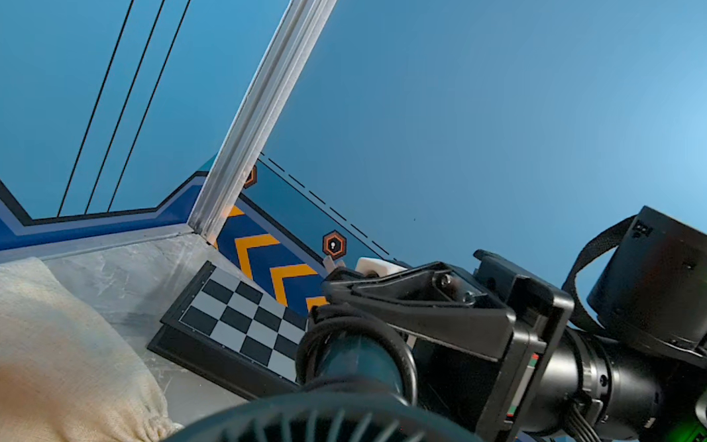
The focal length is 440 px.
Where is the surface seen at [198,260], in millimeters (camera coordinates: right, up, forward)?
(-232, -59, 681)

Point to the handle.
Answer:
(354, 364)

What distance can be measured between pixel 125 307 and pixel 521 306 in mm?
463

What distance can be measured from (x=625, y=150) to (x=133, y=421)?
2.094 feet

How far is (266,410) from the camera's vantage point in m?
0.063

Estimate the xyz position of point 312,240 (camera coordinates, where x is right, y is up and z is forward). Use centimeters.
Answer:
(-6.9, -3.6, 77.1)

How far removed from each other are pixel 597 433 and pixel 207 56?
602 mm

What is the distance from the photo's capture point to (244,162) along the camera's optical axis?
2.549ft

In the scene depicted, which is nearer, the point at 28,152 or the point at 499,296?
the point at 499,296

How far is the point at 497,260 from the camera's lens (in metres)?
0.224

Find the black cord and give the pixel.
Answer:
[409, 368]

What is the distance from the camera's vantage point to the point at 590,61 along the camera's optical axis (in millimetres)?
609

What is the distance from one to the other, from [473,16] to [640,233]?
511 millimetres

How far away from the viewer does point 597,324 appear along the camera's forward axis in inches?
9.62

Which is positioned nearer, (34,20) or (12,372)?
(12,372)

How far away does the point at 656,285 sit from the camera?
8.34 inches

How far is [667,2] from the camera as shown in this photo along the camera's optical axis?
57.5 cm

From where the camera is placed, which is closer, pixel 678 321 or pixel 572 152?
pixel 678 321

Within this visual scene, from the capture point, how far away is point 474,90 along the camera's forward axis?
663 mm
